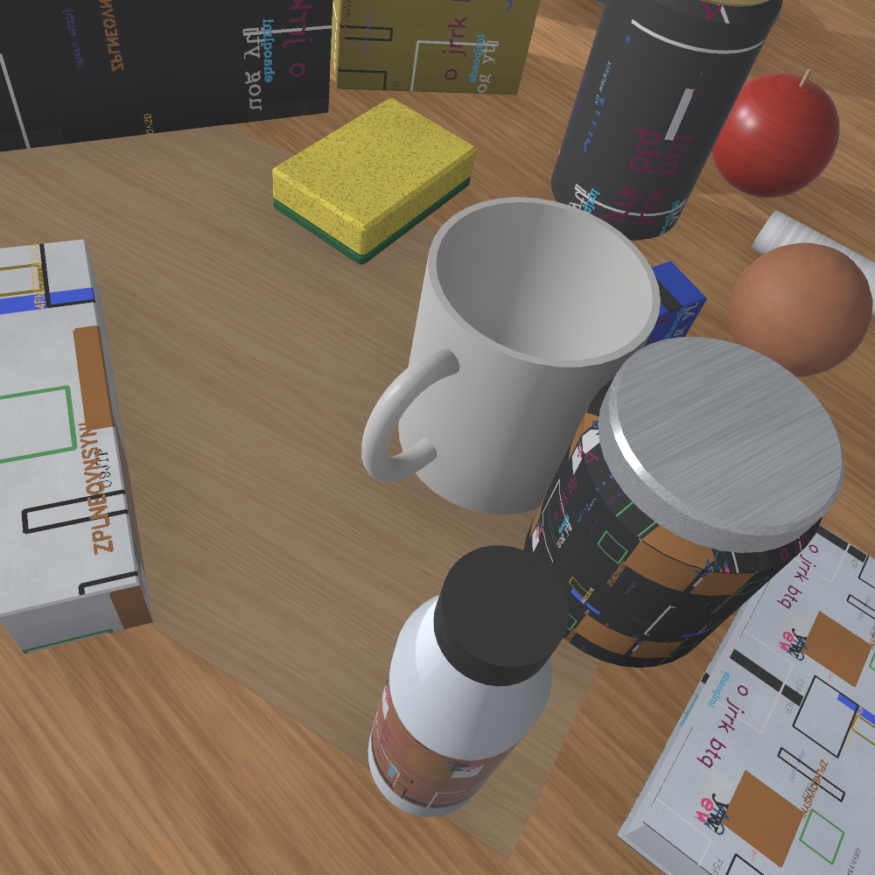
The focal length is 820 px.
A straight line from the bottle at (466,680) to the ball at (801,307) would be 28 cm long.
From where the picture was taken, the bottle at (466,680) is about 19 cm away.
Comparing how far the jar at (683,496) and the ball at (801,307) are from the camera, the farther is the ball.
The straight-line distance between the jar at (683,496) and the spot at (441,330) is 10 cm.
Of the sponge at (373,179) and the spot at (333,542), the more remote from the camera is the sponge at (373,179).
The camera depth at the spot at (441,330) is 29 cm.
